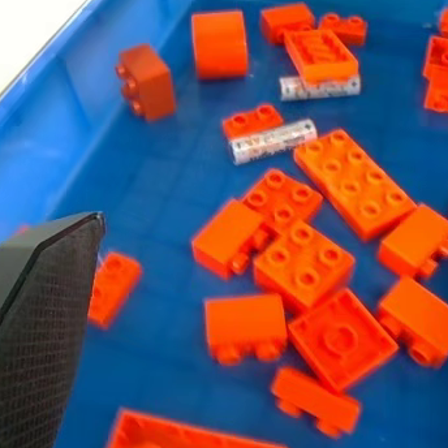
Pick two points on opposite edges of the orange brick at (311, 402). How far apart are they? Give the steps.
Real span ~ 2.9 cm
Edges: (273, 383), (354, 424)
Span in pixels = sqrt((354 - 273)**2 + (424 - 383)**2) = 91 px
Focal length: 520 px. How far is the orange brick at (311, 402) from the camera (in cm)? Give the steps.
Distance from the camera = focal length * real span / span in pixels = 520 * 2.9 / 91 = 16.6 cm
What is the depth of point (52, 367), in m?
0.07
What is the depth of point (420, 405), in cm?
18.2
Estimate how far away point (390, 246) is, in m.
0.21
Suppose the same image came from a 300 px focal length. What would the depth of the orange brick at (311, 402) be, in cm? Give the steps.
Distance from the camera = focal length * real span / span in pixels = 300 * 2.9 / 91 = 9.6 cm
